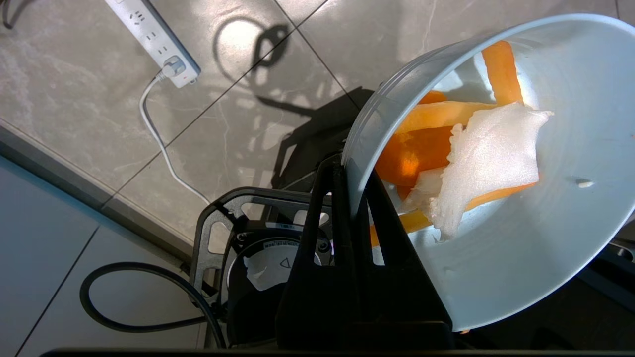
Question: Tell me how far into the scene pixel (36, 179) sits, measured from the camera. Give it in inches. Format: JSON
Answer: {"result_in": 29.1}

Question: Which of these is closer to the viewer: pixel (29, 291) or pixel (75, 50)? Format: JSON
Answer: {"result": "pixel (29, 291)"}

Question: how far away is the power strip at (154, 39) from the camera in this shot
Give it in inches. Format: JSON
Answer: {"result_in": 24.4}

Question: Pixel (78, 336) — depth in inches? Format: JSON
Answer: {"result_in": 22.7}

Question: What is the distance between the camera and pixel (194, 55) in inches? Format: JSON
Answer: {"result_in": 26.5}

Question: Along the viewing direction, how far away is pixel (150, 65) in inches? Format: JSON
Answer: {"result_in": 26.4}

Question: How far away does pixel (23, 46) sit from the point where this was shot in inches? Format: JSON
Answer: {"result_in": 24.5}

